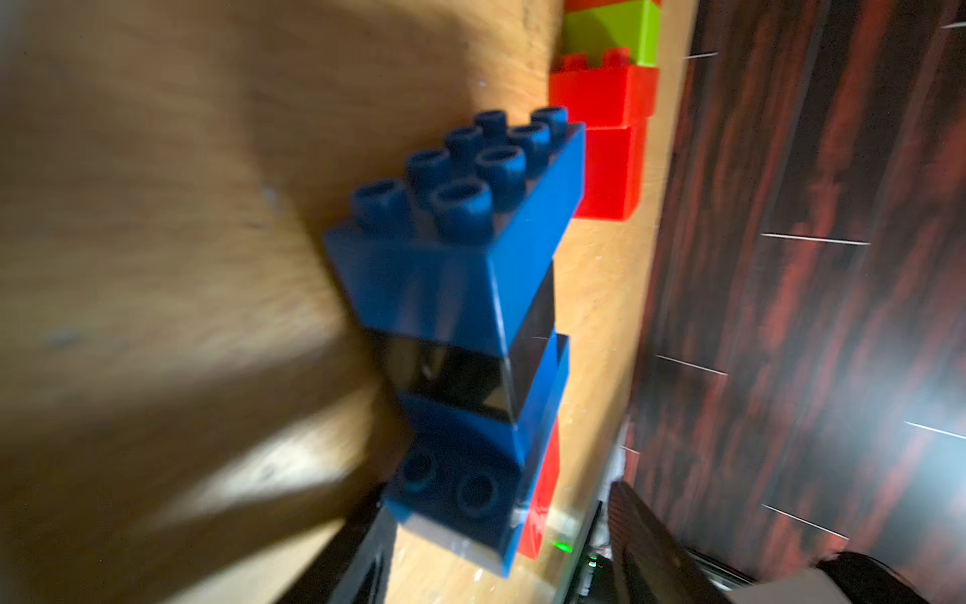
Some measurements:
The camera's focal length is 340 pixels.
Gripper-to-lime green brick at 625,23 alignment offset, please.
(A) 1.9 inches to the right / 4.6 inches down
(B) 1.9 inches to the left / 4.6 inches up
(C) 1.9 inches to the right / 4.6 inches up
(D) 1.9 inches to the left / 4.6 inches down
(C) 1.9 inches to the right / 4.6 inches up
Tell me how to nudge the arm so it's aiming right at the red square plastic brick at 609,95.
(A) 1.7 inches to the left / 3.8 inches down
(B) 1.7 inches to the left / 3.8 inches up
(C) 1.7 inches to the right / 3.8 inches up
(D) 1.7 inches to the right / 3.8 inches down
(C) 1.7 inches to the right / 3.8 inches up
